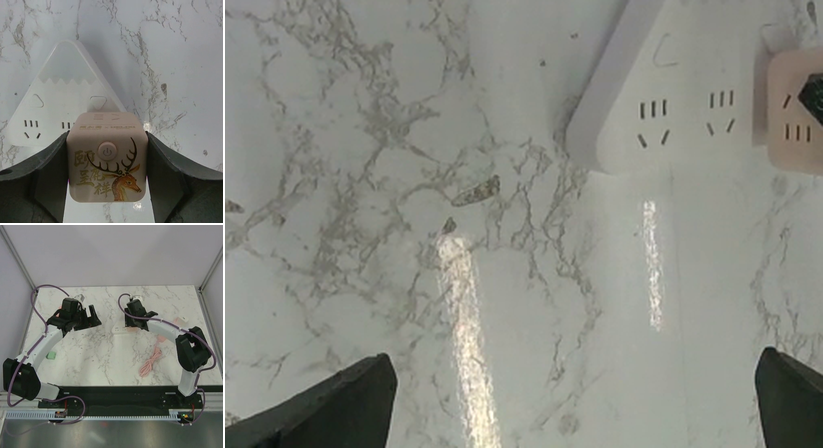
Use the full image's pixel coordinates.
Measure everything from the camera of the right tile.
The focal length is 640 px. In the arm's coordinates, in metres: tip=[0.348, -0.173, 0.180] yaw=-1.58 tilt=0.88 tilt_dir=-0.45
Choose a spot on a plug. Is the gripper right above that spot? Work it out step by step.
Plug: at (814, 130)
Going straight down, the gripper lands at: (416, 297)
Error right in the image ≈ 0.166 m
Error up in the image ≈ 0.076 m
Image right, in the arm's axes = (cos(yaw), sin(yaw)) = (cos(-1.58), sin(-1.58)) = (-0.009, -1.000)
Image up, in the arm's axes = (-sin(yaw), cos(yaw)) = (1.000, -0.009)
Move = error right × image right + error up × image up = 0.166 × (-0.009, -1.000) + 0.076 × (1.000, -0.009) = (0.075, -0.167) m
Goal = tip + move = (0.348, -0.173) + (0.075, -0.167) = (0.423, -0.340) m
Length of the move = √(0.075² + (-0.167)²) = 0.183 m
Lined up (within 0.02 m)? 0.183 ≥ 0.02, so no
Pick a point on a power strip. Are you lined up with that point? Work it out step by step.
Power strip: at (676, 89)
Going straight down, the gripper lands at: (416, 297)
Error right in the image ≈ 0.119 m
Error up in the image ≈ 0.098 m
Image right, in the arm's axes = (cos(yaw), sin(yaw)) = (cos(-1.58), sin(-1.58)) = (-0.009, -1.000)
Image up, in the arm's axes = (-sin(yaw), cos(yaw)) = (1.000, -0.009)
Move = error right × image right + error up × image up = 0.119 × (-0.009, -1.000) + 0.098 × (1.000, -0.009) = (0.097, -0.120) m
Goal = tip + move = (0.348, -0.173) + (0.097, -0.120) = (0.445, -0.293) m
Length of the move = √(0.097² + (-0.120)²) = 0.154 m
Lined up (within 0.02 m)? 0.154 ≥ 0.02, so no
